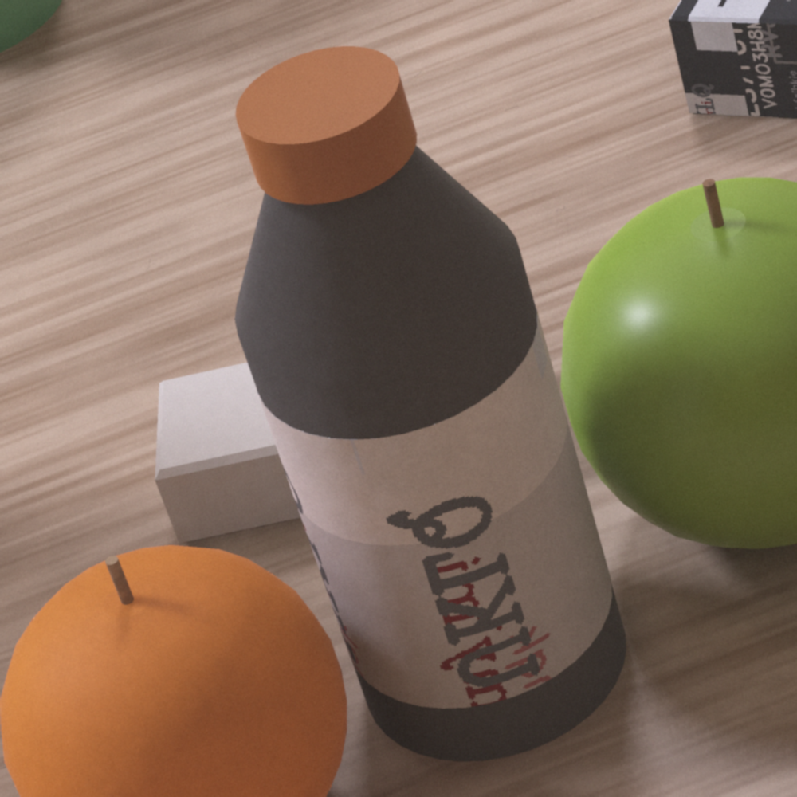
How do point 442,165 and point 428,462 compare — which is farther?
point 442,165

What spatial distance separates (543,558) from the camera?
59.5cm

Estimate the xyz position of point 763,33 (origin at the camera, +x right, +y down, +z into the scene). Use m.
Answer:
(0.087, -0.087, 0.750)

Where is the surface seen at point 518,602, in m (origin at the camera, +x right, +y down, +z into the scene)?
(0.023, 0.039, 0.596)

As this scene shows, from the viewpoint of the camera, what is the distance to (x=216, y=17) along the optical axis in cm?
87.1

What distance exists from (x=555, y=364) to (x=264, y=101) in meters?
0.17

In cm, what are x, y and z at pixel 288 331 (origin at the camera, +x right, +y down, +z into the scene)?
(-2.0, -1.2, 56.4)

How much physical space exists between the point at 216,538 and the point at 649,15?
208mm

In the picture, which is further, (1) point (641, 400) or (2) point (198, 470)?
(2) point (198, 470)

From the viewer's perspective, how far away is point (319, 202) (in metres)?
0.55

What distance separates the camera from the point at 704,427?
60.4cm

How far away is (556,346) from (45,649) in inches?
6.91

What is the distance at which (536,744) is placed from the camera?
0.62 metres

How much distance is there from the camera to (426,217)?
0.56 metres

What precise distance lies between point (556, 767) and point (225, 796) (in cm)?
7.2

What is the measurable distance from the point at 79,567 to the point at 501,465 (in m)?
0.15

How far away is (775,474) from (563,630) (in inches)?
2.00

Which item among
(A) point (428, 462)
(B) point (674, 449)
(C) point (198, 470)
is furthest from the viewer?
(C) point (198, 470)

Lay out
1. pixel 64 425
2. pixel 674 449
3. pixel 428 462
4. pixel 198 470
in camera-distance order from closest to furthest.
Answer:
pixel 428 462, pixel 674 449, pixel 198 470, pixel 64 425

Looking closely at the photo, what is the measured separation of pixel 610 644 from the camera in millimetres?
623

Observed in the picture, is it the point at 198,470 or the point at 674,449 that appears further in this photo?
the point at 198,470

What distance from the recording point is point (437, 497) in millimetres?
577

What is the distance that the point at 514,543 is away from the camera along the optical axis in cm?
58.9
